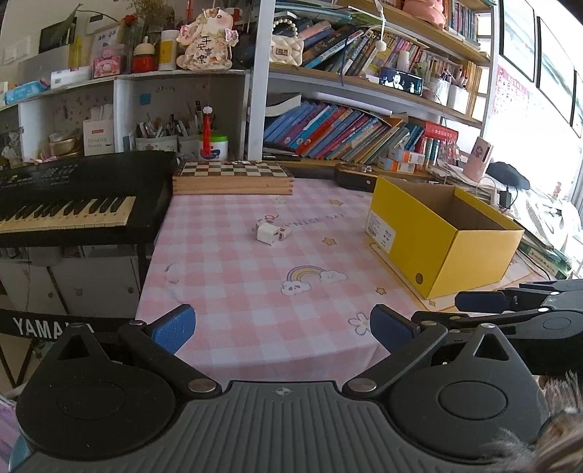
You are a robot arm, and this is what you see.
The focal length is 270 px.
What's the distance to point (491, 177) from the camera position? (in inches) Number only.
48.5

does point (272, 325) exceed 20 inches in distance from the camera
no

Any idea how far point (262, 199) is from point (491, 177)? (in inches) Number only.
57.7

Which has more distance from the camera: point (100, 357) or point (262, 199)?
point (262, 199)

